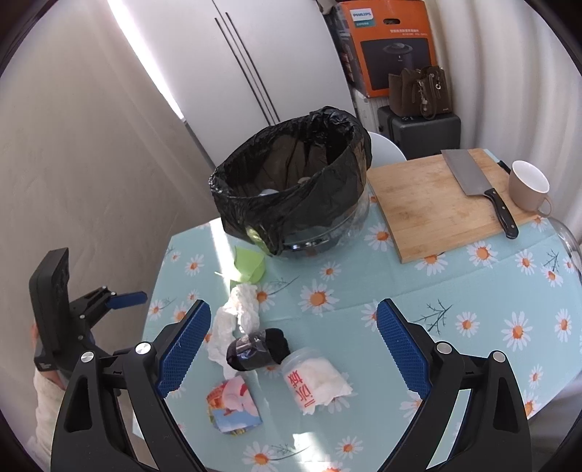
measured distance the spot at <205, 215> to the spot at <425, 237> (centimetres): 115
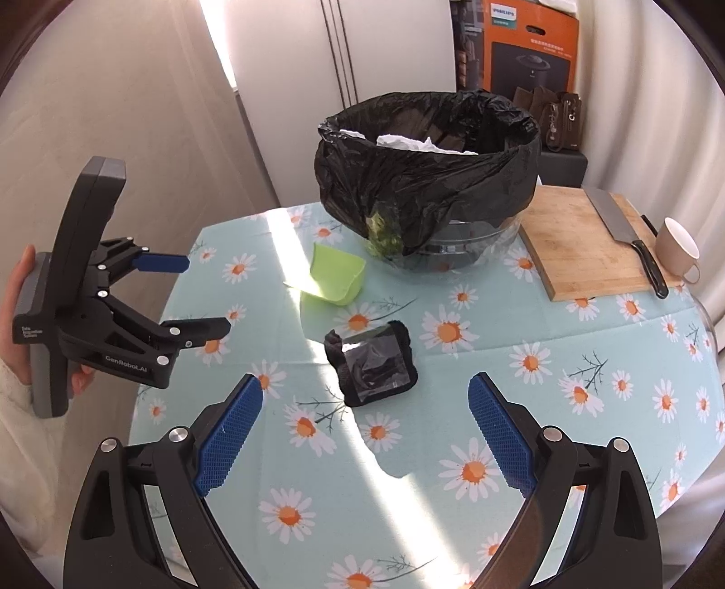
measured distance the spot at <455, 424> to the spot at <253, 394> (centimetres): 21
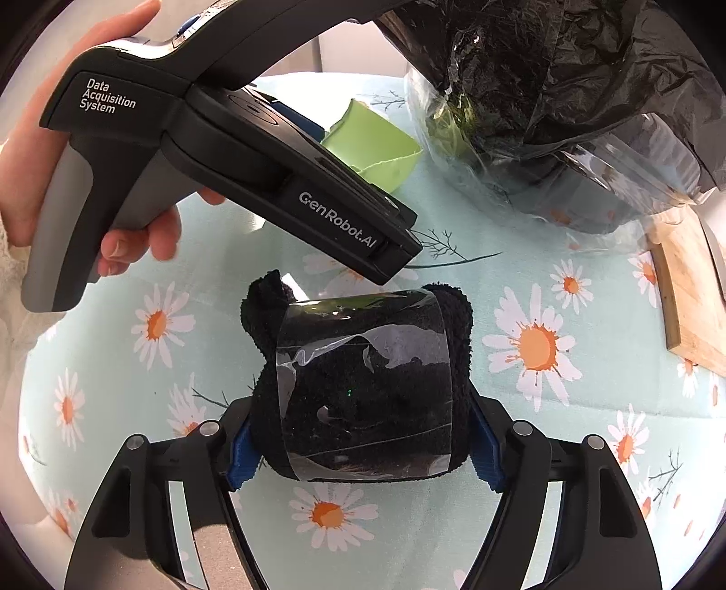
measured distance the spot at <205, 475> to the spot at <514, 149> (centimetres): 15
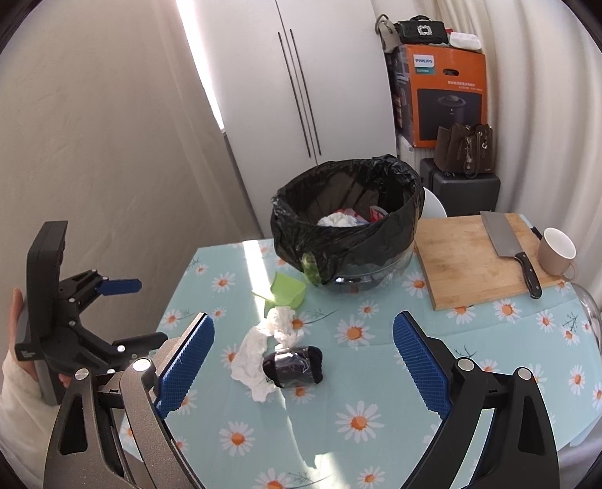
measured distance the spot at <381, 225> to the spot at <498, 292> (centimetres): 29
